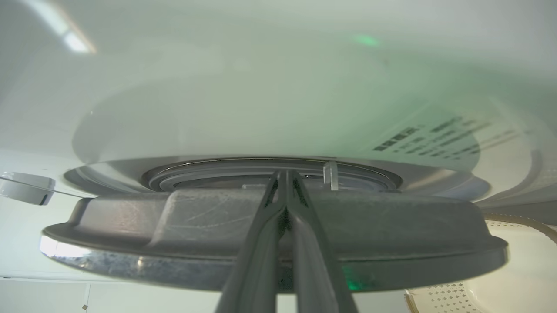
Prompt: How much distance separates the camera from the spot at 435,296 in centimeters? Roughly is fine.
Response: Approximately 40 centimetres.

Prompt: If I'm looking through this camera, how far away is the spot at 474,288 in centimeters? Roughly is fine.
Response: Approximately 40 centimetres.

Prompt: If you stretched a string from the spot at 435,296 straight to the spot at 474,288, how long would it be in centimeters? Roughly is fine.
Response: Approximately 8 centimetres.

